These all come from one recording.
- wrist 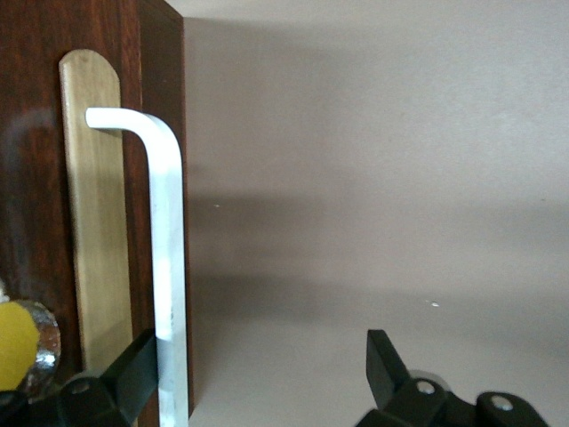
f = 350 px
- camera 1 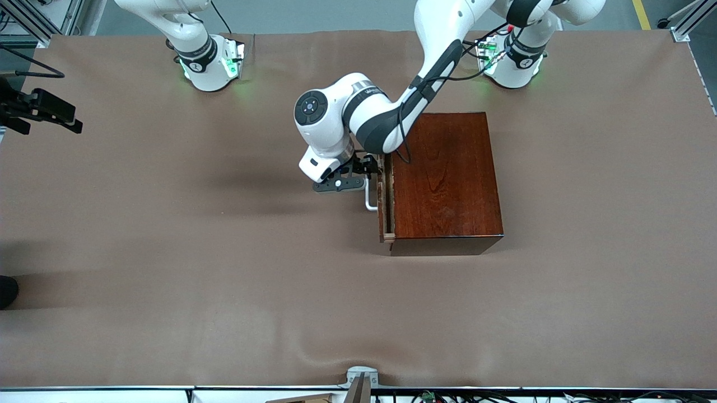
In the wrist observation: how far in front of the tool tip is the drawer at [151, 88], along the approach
The axial distance from the jaws to the drawer at [151, 88] is 0.064 m.
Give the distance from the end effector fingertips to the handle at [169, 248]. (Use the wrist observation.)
The handle at [169, 248] is located 0.069 m from the end effector's fingertips.
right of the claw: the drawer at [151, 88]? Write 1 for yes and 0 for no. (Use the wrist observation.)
0
